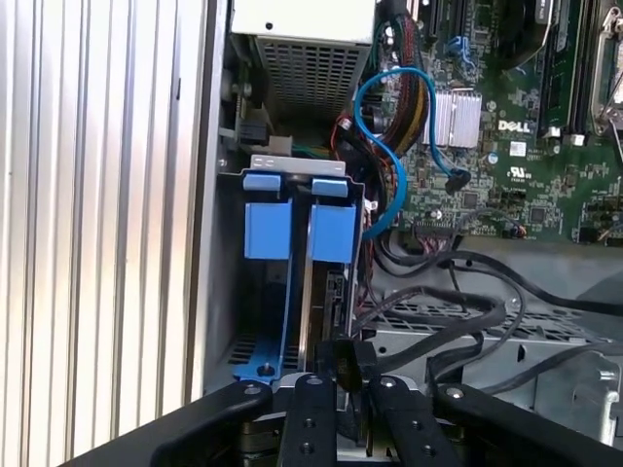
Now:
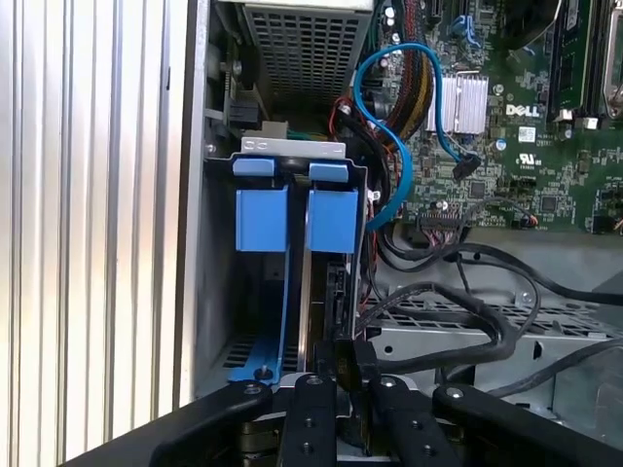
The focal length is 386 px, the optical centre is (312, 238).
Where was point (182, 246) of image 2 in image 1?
[196, 253]
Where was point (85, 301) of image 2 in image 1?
[95, 299]
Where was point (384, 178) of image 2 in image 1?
[381, 190]
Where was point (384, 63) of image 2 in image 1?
[383, 80]
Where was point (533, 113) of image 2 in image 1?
[524, 129]
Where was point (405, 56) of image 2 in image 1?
[403, 78]
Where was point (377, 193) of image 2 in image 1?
[374, 203]
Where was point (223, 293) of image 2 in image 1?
[229, 295]
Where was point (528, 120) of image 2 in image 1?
[519, 135]
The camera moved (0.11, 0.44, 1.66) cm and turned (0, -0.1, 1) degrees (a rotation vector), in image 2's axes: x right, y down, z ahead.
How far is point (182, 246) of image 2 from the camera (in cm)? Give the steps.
Same point in image 1: (196, 253)
Lens distortion: small
Without the rotation = (196, 253) rotated by (0, 0.1, -1) degrees = (197, 255)
Disparity in x = 197 - 182 = 15 px
Pixels from centre = 197 - 312 = -115 px
Depth = (focal length × move right - pixels from centre × move ahead) / disparity = (386 × 0.11 - (-115) × 1.66) / 15 = (42.46 - (-190.9)) / 15 = 233.36 / 15 = 15.6 cm
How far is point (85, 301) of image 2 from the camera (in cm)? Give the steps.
Same point in image 1: (95, 299)
Lens distortion: small
Without the rotation = (95, 299) rotated by (0, 0.1, -1) degrees = (97, 303)
Disparity in x = 97 - 85 = 12 px
Pixels from centre = 97 - 312 = -215 px
Depth = (focal length × move right - pixels from centre × move ahead) / disparity = (386 × 0.11 - (-215) × 1.66) / 12 = (42.46 - (-356.9)) / 12 = 399.36 / 12 = 33.3 cm
